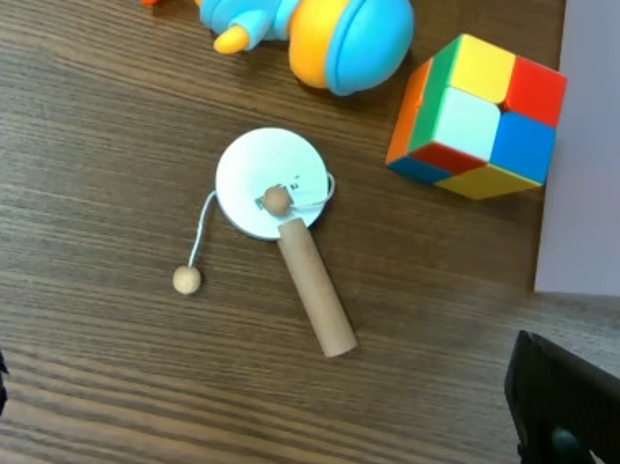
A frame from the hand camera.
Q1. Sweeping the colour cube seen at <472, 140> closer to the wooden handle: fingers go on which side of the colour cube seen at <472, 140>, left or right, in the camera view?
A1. right

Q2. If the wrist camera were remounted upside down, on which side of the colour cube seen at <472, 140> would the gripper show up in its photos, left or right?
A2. right

